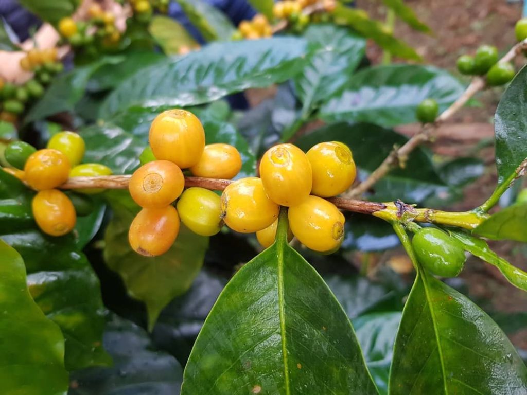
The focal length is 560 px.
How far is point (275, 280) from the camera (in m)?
0.148
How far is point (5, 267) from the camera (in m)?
0.152
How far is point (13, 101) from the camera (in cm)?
32.5
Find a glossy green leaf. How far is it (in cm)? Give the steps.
Pixel: (209, 73)
Opposite edges: (105, 101), (307, 50)
Size in pixels = √((307 - 105)² + (101 - 50)²) = 208 px
True size ≈ 9.7 cm
Distance = focal length · true size / size in pixels = 560 · 9.7 / 208 = 26.1 cm
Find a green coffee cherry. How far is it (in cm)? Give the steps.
Pixel: (438, 252)
Opposite edges: (415, 233), (461, 270)
Size in pixels = √((461 - 415)² + (270 - 233)²) = 59 px
True size ≈ 1.4 cm
Distance = focal length · true size / size in pixels = 560 · 1.4 / 59 = 13.3 cm
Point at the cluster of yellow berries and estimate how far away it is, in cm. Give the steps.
Pixel: (241, 195)
Opposite edges: (130, 183), (345, 190)
Size in pixels = √((345 - 130)² + (190 - 183)²) = 215 px
True size ≈ 5.5 cm
Distance = focal length · true size / size in pixels = 560 · 5.5 / 215 = 14.3 cm
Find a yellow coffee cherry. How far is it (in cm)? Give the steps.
Pixel: (286, 175)
Opposite edges: (278, 144), (294, 205)
Size in pixels = √((294 - 278)² + (205 - 144)²) = 63 px
True size ≈ 1.5 cm
Distance = focal length · true size / size in pixels = 560 · 1.5 / 63 = 13.3 cm
